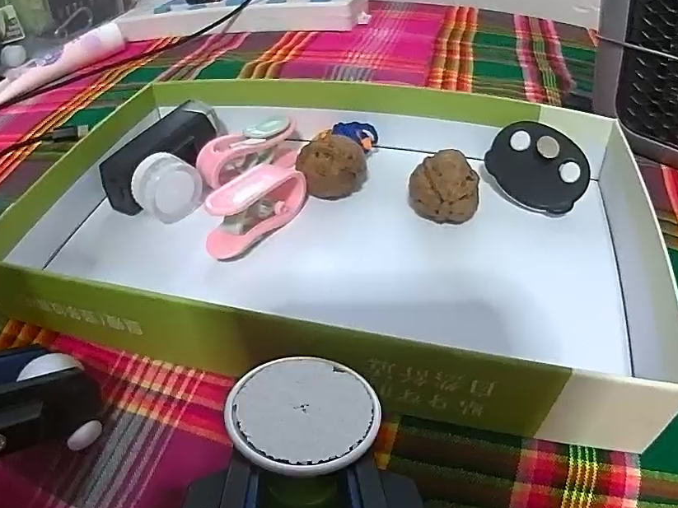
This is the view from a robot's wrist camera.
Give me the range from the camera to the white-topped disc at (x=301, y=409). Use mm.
107 millimetres

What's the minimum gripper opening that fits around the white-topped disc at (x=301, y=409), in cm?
3.4 centimetres

